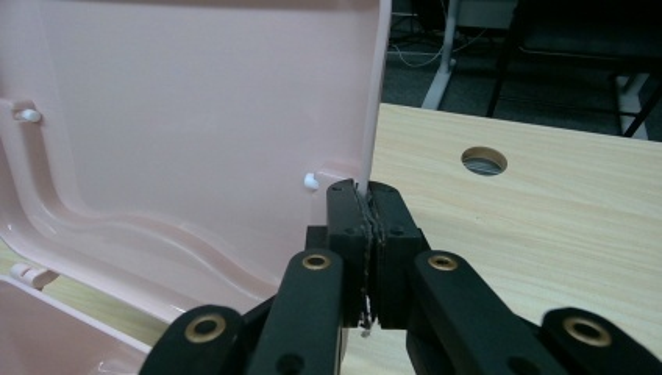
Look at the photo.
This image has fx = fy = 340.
(1) distance from camera to the table at pixel (547, 235)? A rough figure will do.
Solution: about 32 cm
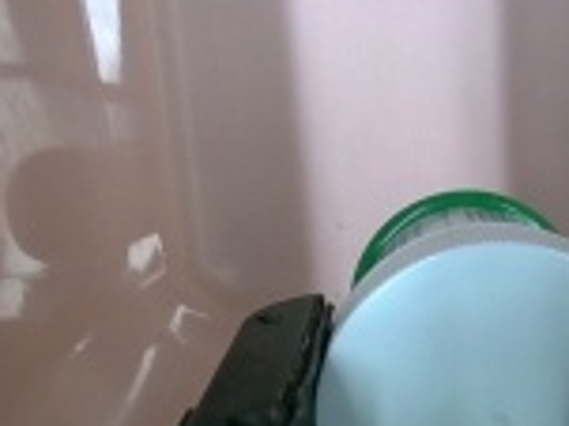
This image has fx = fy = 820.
(2) distance from camera to pixel (239, 190)? A rough figure will do.
Solution: about 23 cm
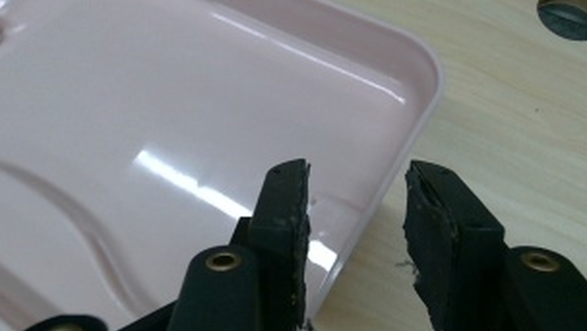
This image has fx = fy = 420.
(3) distance from camera to pixel (217, 297)? A rough figure will do.
Solution: about 6 cm
